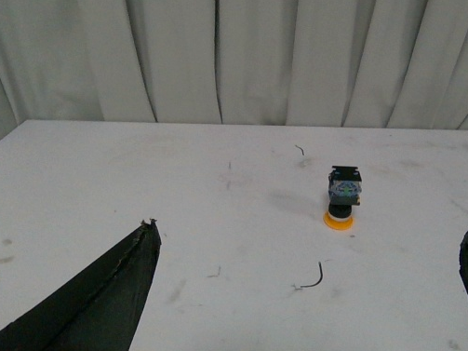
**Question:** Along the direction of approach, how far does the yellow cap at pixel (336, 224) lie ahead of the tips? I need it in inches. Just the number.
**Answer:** 11.0

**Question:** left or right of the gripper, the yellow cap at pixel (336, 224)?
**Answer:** right

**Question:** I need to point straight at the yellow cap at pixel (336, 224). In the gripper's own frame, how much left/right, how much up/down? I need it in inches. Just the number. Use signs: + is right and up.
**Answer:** 2.9, -9.8

